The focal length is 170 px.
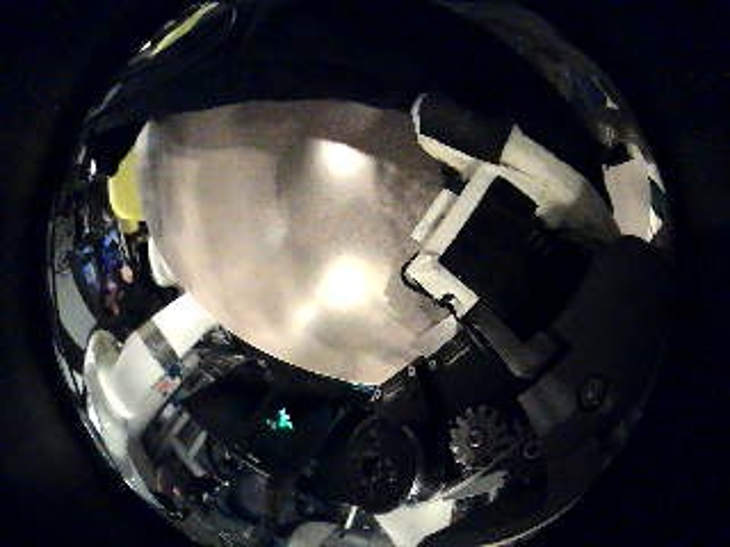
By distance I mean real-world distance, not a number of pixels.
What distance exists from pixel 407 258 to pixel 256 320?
0.147 m

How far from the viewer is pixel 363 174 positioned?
2.88 inches

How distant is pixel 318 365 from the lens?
5.92 inches

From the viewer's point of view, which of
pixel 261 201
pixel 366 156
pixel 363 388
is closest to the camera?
pixel 366 156

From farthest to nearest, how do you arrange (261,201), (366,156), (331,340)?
(331,340), (261,201), (366,156)

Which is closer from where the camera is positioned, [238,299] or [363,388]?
[238,299]

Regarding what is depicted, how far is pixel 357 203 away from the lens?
0.263 ft

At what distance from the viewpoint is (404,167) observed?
6.8cm

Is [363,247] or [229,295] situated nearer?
[363,247]

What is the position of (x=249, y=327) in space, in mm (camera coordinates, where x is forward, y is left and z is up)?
(156, 115, -61)

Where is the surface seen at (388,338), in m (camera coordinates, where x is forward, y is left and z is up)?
(0.111, -0.020, -0.047)

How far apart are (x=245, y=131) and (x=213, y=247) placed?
0.100 meters

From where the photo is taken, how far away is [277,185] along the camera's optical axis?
0.086m

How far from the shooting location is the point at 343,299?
0.107 meters

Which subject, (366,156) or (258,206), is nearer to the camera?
(366,156)

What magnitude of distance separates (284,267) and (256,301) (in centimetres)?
5.4

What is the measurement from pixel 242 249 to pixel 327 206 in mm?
78

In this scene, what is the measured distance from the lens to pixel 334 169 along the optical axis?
2.97 inches

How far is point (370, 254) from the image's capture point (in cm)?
8.9

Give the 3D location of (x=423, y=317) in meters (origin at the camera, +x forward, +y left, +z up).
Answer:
(0.098, -0.038, -0.029)

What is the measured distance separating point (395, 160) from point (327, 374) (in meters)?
0.184

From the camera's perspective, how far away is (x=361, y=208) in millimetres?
81

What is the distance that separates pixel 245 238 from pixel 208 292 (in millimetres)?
117
